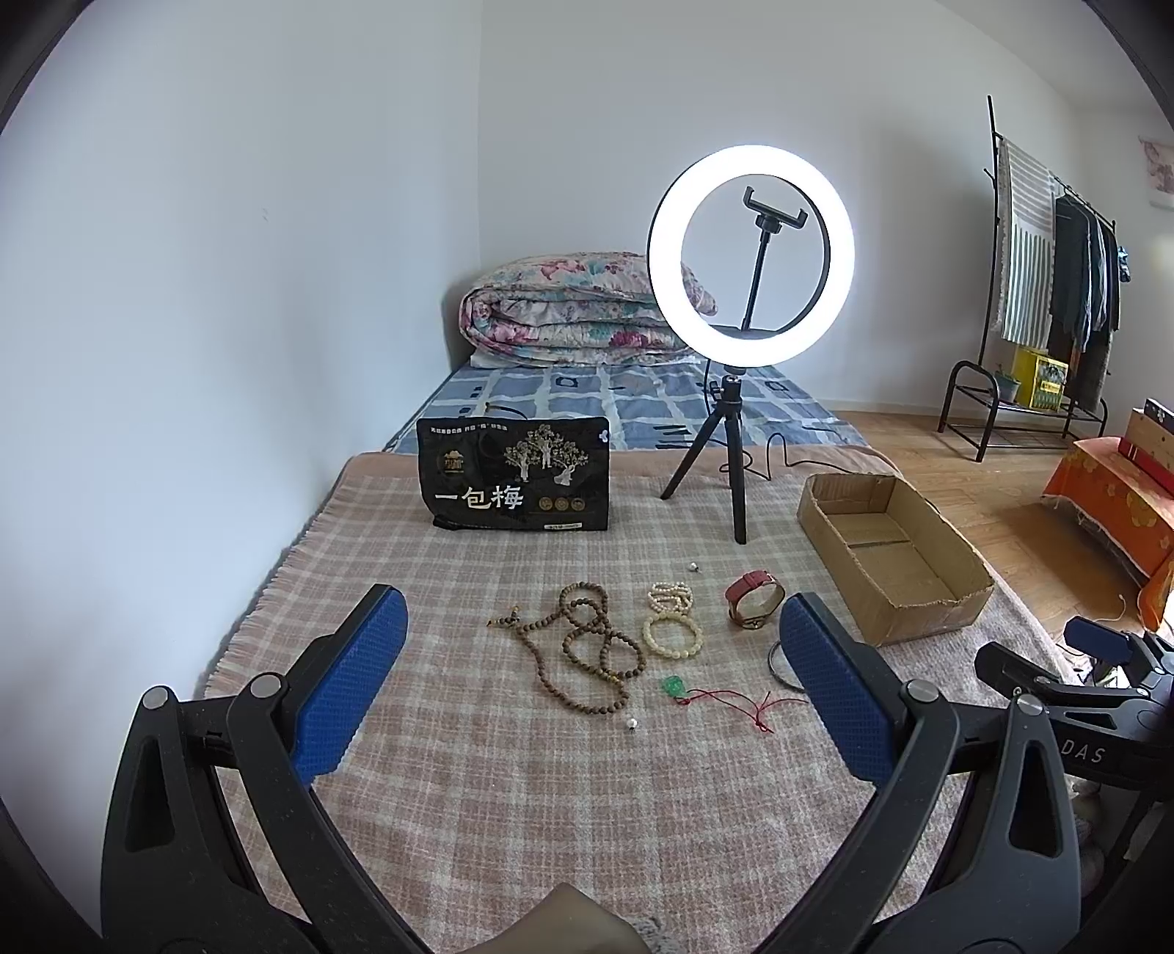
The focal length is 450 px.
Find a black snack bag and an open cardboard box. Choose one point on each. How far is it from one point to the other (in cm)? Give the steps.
Black snack bag: pixel (513, 484), depth: about 54.5 cm
Open cardboard box: pixel (891, 554), depth: about 48.0 cm
Offset in the image plane: about 49.0 cm
Depth offset = 54.5 - 48.0 = 6.5 cm
Distance = sqrt(offset in the image plane^2 + depth offset^2) = sqrt(49.0^2 + 6.5^2) = 49.4 cm
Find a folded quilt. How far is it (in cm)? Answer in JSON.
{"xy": [572, 308], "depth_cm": 124.1}
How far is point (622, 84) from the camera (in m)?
1.29
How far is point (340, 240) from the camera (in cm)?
60.7
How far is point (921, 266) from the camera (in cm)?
154.8
